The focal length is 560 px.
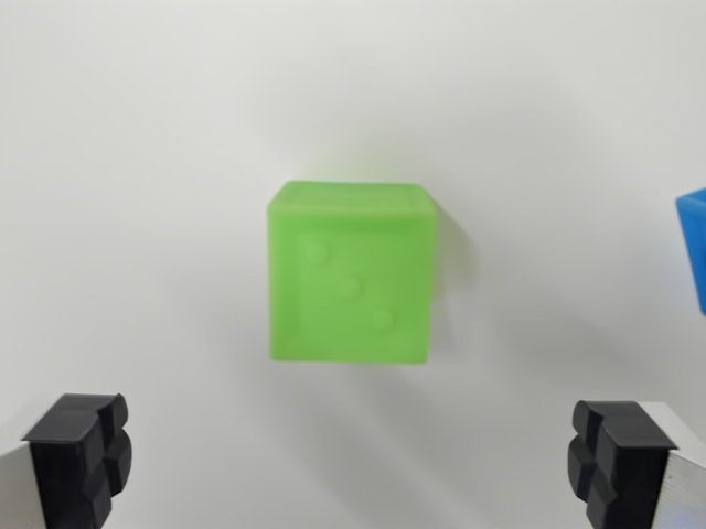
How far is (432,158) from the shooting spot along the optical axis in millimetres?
220

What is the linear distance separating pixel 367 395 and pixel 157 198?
0.399 ft

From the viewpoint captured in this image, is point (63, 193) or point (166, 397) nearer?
point (63, 193)

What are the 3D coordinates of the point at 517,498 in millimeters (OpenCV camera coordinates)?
(73, 109, 263)

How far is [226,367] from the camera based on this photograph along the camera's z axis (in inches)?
9.63

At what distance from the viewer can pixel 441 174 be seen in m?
0.22

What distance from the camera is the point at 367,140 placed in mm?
218

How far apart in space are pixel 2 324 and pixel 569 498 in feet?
0.87

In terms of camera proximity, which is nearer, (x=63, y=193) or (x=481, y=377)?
(x=63, y=193)

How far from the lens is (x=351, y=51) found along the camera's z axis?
0.21 meters

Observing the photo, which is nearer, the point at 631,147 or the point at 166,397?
the point at 631,147

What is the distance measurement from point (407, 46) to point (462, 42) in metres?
0.02

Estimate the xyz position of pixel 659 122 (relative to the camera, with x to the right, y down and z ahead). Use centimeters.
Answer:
(11.5, -5.5, 21.7)

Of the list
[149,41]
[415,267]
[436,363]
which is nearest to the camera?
[415,267]

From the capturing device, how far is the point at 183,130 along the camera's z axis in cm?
21.7

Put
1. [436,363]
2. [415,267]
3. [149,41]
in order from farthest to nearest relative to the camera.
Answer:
1. [436,363]
2. [149,41]
3. [415,267]

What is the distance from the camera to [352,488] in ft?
0.86

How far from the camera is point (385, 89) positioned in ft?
0.70

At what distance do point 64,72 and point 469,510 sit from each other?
255 millimetres

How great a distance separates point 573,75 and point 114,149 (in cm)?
17.8

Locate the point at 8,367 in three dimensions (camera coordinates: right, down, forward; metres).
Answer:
(-0.154, 0.044, 0.245)

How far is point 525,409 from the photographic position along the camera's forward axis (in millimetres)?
250

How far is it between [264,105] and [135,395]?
13.9cm
